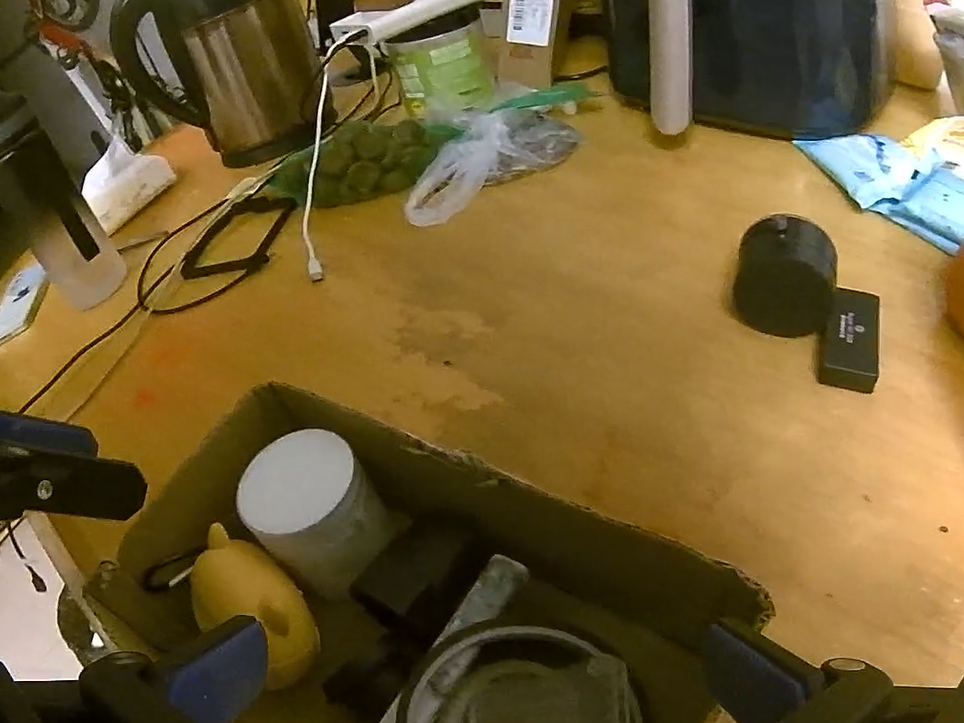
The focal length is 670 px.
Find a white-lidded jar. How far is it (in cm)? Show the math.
Position in the image: (310, 502)
Opposite edges: (272, 554), (360, 466)
Apparent span = √((360 − 272)² + (554 − 466)²) = 124 px
Actual span ≈ 5.0 cm
Distance from the camera = focal length × actual span ÷ apparent span = 670 × 5.0 ÷ 124 = 27.0 cm
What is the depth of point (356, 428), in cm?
27.1
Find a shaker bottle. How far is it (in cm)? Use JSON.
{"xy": [3, 136], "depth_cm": 40.7}
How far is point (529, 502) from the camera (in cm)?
23.2
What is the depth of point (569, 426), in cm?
33.5
